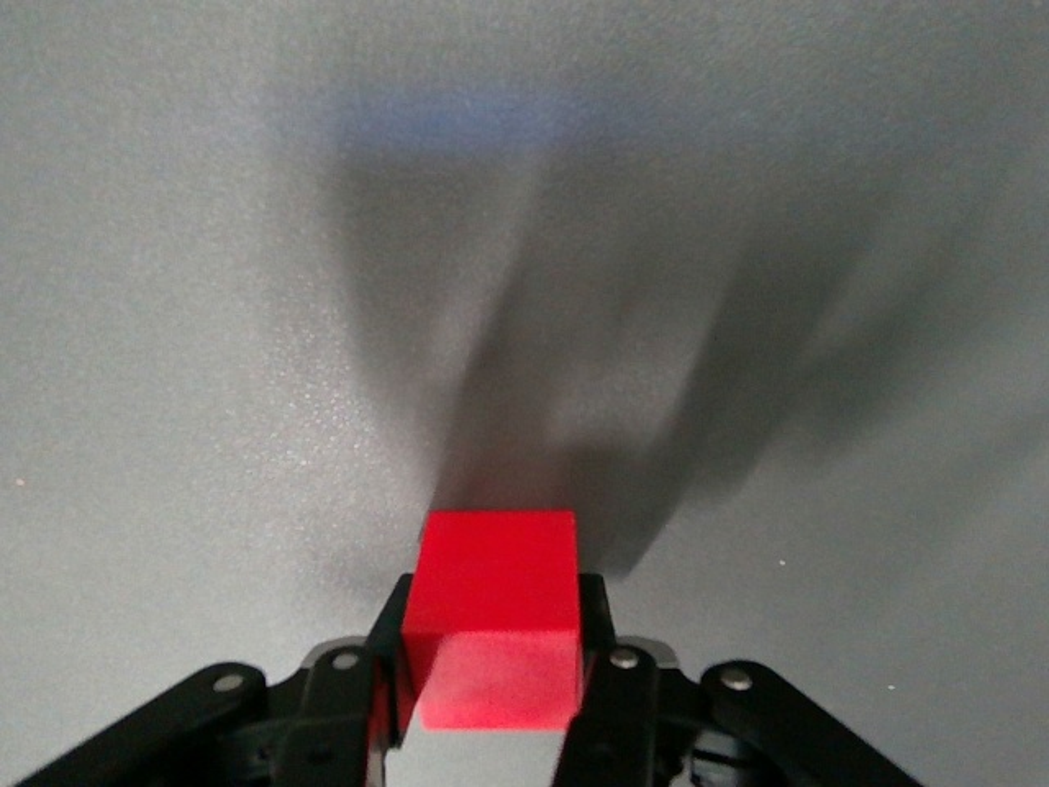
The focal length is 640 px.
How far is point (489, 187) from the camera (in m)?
0.113
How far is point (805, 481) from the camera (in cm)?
14.4
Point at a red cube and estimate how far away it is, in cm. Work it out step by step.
Position in the image: (492, 615)
Edge pixels: (491, 510), (491, 730)
Size in pixels = 730 - 510 = 220 px
Physical size ≈ 4.7 cm
Distance from the camera = focal length × physical size / size in pixels = 640 × 4.7 / 220 = 13.7 cm
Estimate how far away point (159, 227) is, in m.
0.118
